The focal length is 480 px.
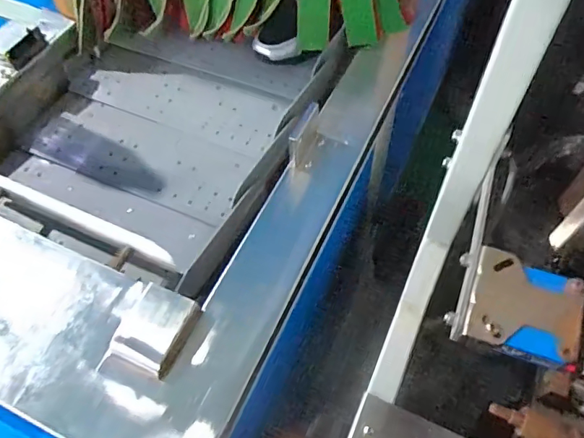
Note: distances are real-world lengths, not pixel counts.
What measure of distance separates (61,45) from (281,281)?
0.603 m

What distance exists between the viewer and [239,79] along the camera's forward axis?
781 mm

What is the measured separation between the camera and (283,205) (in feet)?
1.970

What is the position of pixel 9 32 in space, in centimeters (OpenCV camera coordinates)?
(-43.3, -28.7, 73.8)

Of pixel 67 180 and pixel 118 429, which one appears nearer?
pixel 118 429

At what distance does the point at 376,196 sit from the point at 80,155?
1.651 ft

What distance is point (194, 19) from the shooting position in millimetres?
786

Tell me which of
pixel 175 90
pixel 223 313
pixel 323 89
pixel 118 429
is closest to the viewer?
pixel 118 429

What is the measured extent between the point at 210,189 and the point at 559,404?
19.54 inches

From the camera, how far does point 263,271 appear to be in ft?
1.804

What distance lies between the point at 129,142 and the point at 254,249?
0.994ft

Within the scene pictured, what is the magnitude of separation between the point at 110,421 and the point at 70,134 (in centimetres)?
46.7

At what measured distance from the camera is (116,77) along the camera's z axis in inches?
32.05

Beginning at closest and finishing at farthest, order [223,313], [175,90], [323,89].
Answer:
[223,313] < [323,89] < [175,90]

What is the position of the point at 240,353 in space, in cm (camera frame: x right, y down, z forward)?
(-5.3, 13.8, 49.8)

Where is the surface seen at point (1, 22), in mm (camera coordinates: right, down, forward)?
(-453, -307, 750)

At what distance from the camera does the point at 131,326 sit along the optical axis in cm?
49.8

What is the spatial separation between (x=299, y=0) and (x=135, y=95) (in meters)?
0.306

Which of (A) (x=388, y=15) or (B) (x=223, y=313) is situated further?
(A) (x=388, y=15)

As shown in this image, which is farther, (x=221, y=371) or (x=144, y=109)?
(x=144, y=109)

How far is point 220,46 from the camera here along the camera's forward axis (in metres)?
0.787

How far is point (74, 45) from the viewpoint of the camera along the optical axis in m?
0.847

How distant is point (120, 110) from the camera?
76.9 cm
